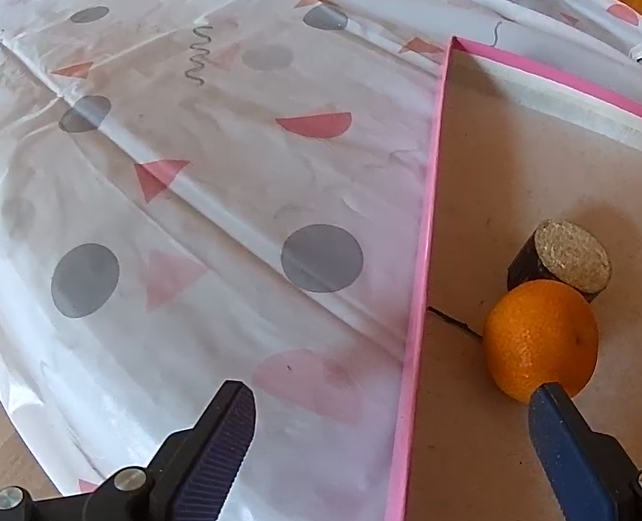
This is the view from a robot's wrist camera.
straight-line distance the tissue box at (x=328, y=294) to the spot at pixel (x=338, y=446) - not in the image
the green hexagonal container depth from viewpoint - can't see any green hexagonal container
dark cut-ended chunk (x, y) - (x=560, y=260)
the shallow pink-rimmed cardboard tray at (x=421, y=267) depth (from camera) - 5.5 inches
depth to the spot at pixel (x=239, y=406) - 4.1 inches
